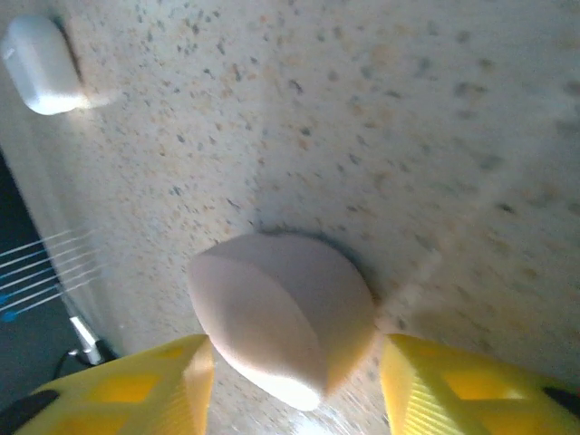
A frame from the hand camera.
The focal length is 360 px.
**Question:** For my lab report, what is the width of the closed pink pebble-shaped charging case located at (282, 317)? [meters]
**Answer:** Around 0.048 m, I'd say.

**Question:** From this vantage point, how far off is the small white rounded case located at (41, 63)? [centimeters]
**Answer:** Its depth is about 16.7 cm.

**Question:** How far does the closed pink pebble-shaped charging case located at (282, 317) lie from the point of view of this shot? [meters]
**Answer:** Somewhere near 0.080 m.

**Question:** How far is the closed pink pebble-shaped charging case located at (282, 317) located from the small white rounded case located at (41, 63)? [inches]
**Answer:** I'd say 6.9 in.

